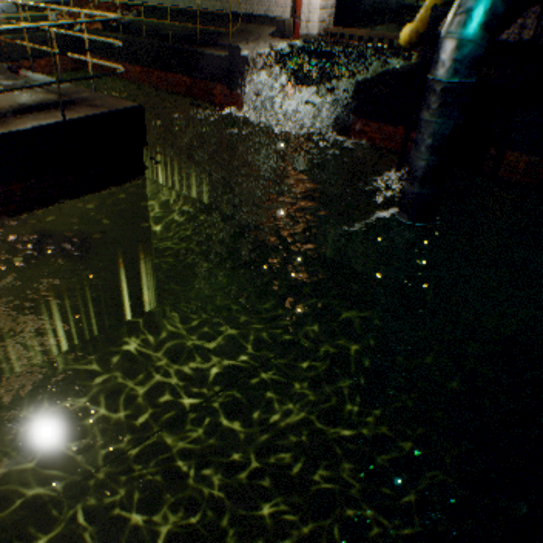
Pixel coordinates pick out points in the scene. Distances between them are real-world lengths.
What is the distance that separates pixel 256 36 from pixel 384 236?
7.75 m

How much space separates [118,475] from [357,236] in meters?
8.04

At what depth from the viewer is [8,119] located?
8140 mm

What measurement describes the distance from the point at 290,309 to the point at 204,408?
397cm

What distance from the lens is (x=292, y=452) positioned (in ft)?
30.0

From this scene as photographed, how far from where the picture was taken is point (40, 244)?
8.50m

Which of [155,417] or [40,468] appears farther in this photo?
[155,417]

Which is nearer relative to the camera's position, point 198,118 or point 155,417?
point 155,417

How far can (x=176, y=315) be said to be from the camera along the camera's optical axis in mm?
11338

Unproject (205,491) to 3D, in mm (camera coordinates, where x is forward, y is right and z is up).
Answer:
(8065, -1146, -3843)

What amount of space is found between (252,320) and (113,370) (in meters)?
3.84

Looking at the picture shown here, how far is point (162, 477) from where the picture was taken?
26.9 feet

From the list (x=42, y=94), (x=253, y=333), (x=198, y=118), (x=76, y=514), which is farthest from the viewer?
(x=198, y=118)

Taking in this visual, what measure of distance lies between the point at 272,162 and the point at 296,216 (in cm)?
159

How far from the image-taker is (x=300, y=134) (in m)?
13.3

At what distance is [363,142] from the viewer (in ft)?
39.1

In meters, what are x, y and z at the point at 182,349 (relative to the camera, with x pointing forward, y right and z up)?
(10.75, -2.00, -1.77)

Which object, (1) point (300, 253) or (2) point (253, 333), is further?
(1) point (300, 253)

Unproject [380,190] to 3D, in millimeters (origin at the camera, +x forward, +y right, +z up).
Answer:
(12005, 2409, 1739)

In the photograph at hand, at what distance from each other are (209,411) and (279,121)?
761 cm

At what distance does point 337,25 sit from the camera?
16008 millimetres

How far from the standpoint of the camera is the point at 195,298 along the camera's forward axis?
508 inches

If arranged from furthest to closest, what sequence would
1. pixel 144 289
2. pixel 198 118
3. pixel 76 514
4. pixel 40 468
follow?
pixel 198 118 → pixel 144 289 → pixel 40 468 → pixel 76 514
